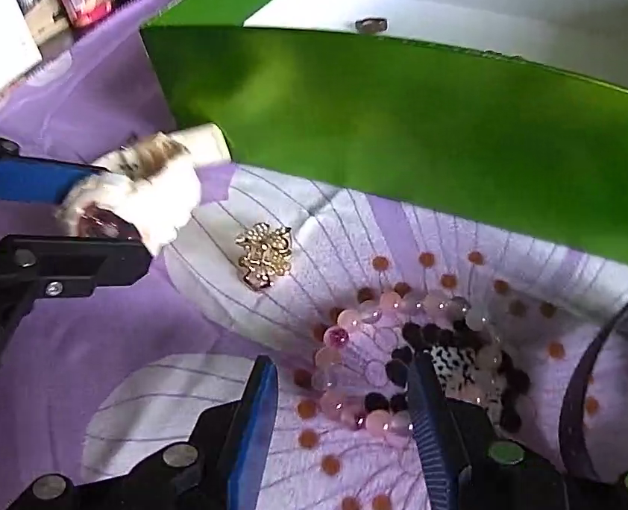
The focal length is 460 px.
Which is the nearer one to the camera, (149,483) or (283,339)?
(149,483)

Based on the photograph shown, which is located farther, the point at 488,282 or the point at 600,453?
the point at 488,282

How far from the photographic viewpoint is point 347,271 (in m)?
0.166

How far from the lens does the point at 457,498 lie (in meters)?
0.070

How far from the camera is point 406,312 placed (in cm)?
15.3

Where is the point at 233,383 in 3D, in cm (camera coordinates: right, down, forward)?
(-2.7, 4.2, 14.6)

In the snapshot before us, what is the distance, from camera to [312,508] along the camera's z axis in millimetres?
118

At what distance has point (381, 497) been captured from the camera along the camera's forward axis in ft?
0.385

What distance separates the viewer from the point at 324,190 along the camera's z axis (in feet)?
0.628

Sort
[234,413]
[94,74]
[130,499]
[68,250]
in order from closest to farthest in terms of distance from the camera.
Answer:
[130,499] < [234,413] < [68,250] < [94,74]

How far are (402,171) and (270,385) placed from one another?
9.5 centimetres

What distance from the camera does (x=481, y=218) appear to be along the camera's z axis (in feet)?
0.547

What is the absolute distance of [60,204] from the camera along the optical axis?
16.7cm

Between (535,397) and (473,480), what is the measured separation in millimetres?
67

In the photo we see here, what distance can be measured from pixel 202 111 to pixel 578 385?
17.8 centimetres

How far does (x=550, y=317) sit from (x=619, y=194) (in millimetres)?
48

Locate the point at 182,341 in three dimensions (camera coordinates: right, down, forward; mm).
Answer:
(-47, 31, 158)

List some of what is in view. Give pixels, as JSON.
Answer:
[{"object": "bead bracelets", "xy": [397, 373]}]
